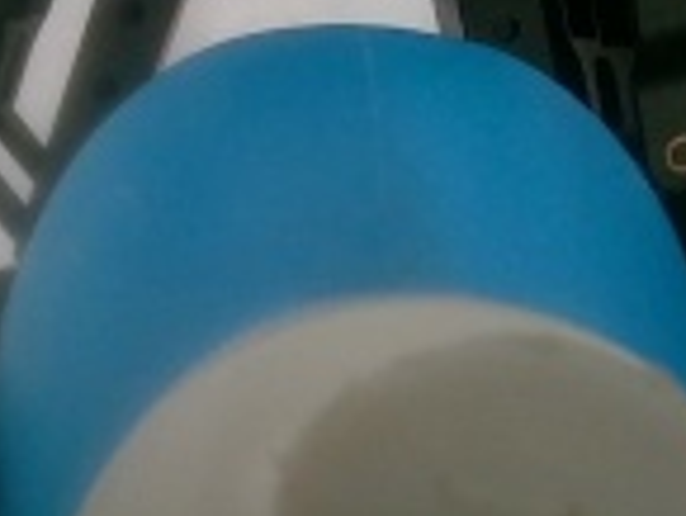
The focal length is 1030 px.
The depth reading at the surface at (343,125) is 7.2 cm.
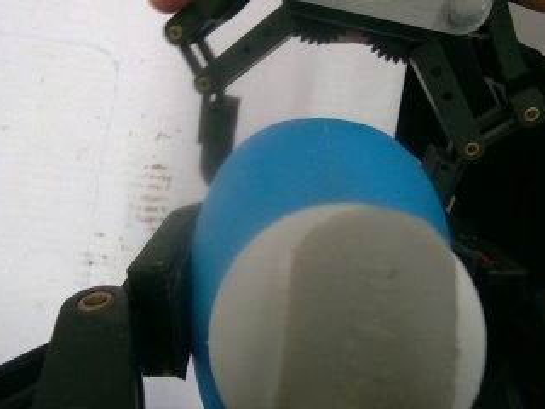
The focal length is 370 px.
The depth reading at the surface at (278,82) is 39.0 cm.
